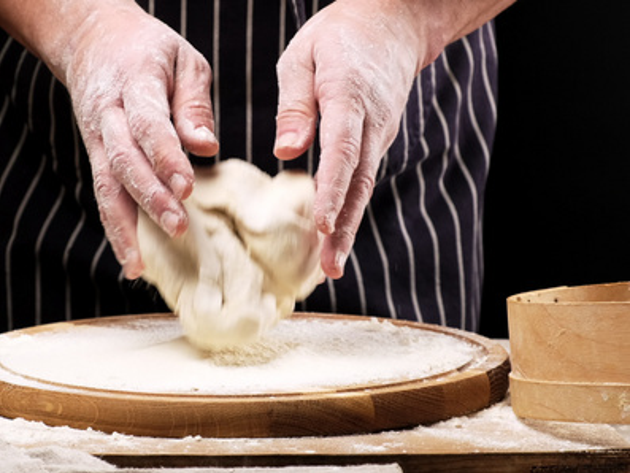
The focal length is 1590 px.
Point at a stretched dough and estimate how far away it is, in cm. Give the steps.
Pixel: (235, 254)
Edge pixels: (183, 329), (295, 172)
Size in the image = sqrt((295 - 183)^2 + (329 - 172)^2) = 193 px
Physical size ≈ 12.0 cm
Depth = focal length * physical size / size in the image = 1590 * 12.0 / 193 = 98.9 cm
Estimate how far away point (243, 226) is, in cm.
98.8
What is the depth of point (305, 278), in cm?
99.4
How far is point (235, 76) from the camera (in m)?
1.209
